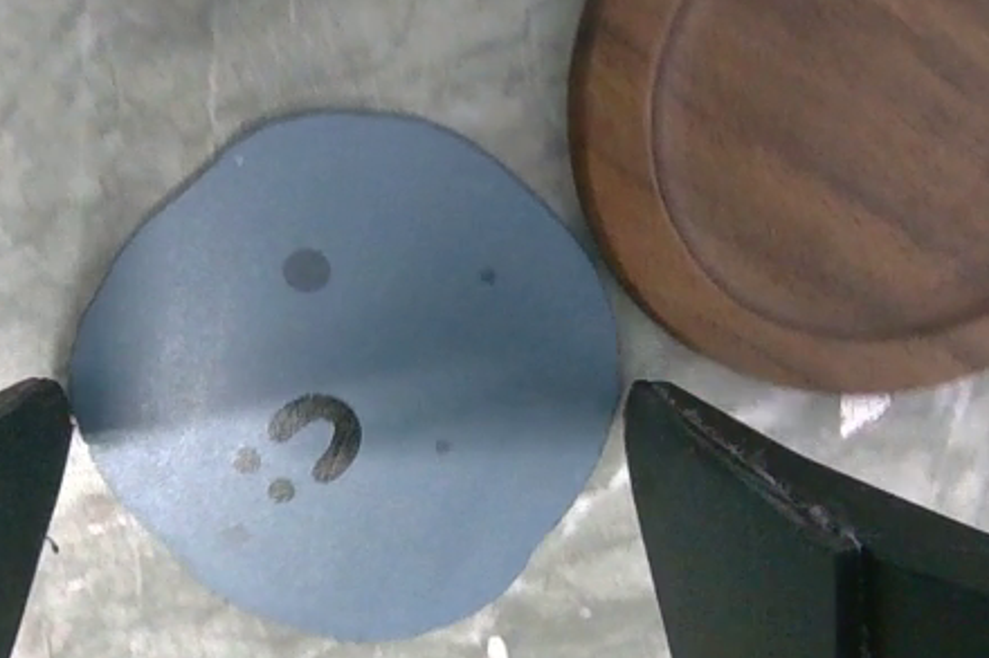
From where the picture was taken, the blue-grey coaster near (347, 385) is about 15.0 centimeters away.
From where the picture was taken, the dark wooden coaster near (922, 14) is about 13.0 centimeters away.
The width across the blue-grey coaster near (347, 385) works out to 8.2 centimeters.
